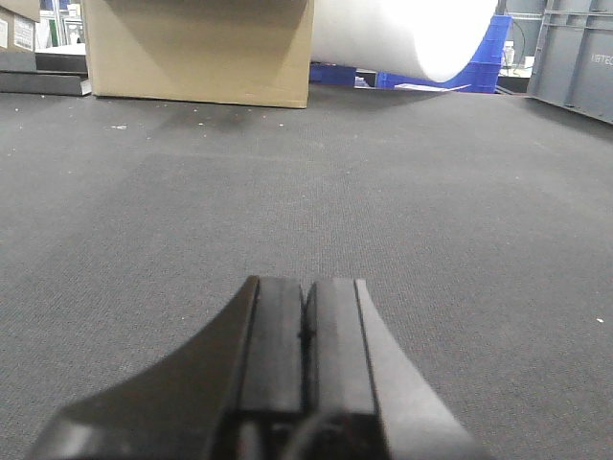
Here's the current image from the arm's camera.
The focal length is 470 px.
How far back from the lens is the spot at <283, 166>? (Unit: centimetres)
64.4
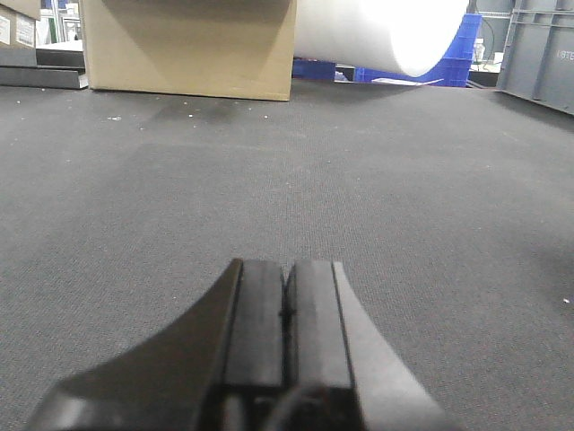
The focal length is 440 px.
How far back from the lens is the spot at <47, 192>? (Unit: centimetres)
48.3
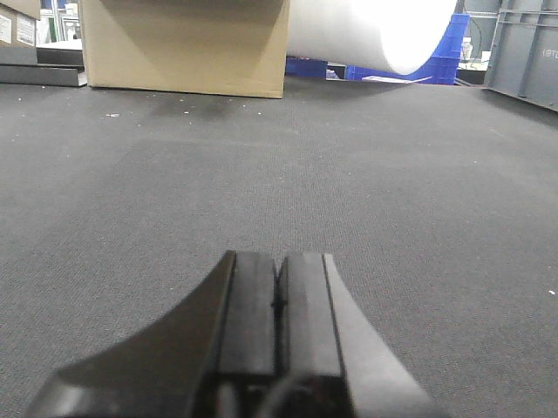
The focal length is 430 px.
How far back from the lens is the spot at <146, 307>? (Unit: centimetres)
30.3
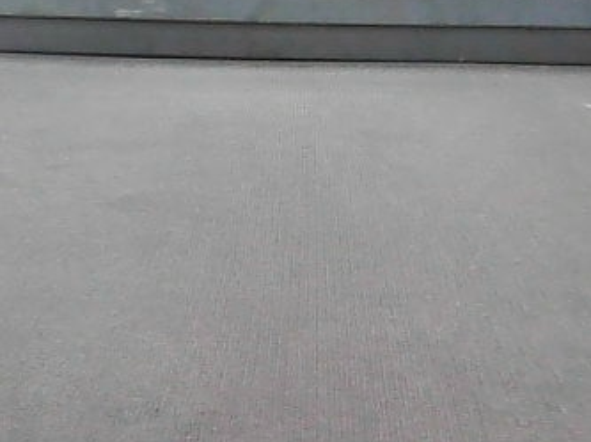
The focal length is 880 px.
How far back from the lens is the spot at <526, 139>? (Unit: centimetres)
73.6
